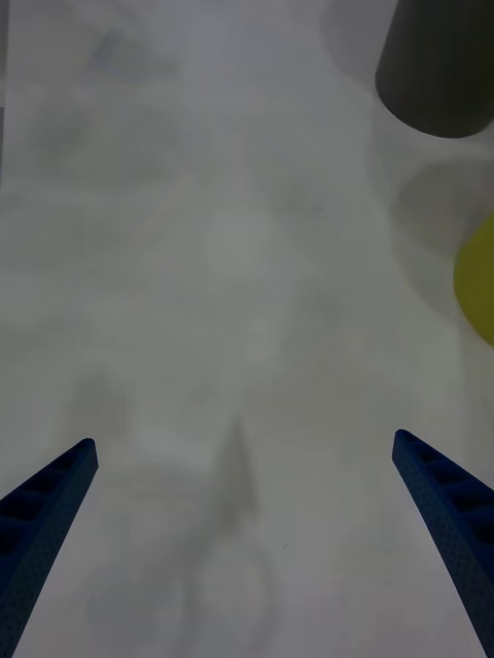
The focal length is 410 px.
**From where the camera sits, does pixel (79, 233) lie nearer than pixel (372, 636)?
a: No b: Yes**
a

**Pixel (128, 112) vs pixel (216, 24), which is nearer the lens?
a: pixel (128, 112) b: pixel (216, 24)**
a

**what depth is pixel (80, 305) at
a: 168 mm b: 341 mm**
b

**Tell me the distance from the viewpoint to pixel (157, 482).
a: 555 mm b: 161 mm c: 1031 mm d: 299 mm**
d

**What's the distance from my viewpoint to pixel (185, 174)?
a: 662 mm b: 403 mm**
b

